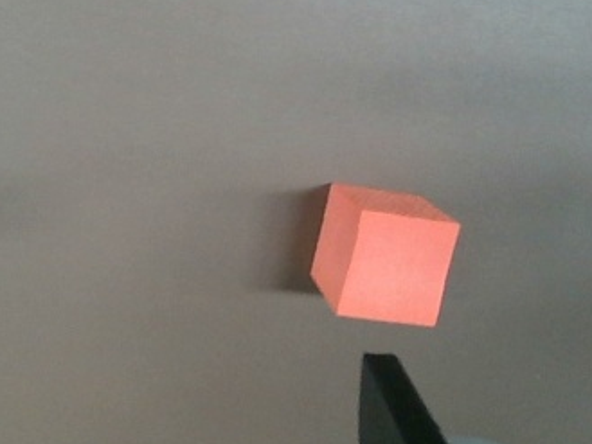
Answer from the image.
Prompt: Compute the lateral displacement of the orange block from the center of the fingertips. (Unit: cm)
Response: For the orange block: 11.0cm to the right.

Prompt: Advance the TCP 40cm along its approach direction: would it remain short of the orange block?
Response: No

